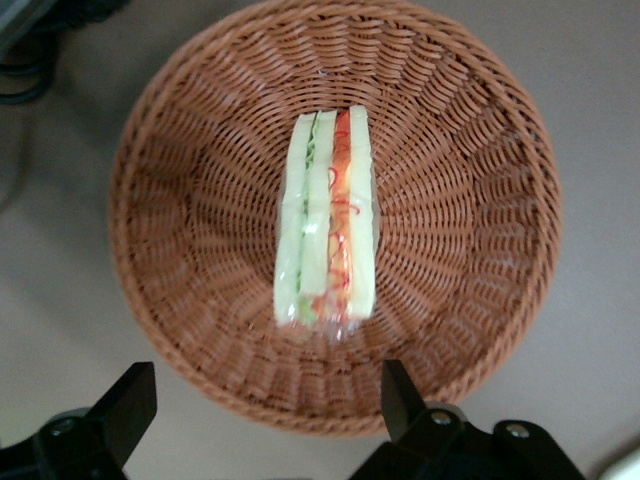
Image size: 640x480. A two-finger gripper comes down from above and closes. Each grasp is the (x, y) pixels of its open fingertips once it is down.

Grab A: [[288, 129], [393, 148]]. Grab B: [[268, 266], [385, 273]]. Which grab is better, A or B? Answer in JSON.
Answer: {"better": "B", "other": "slips"}

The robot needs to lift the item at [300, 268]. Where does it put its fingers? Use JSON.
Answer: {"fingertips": [[262, 250], [388, 266]]}

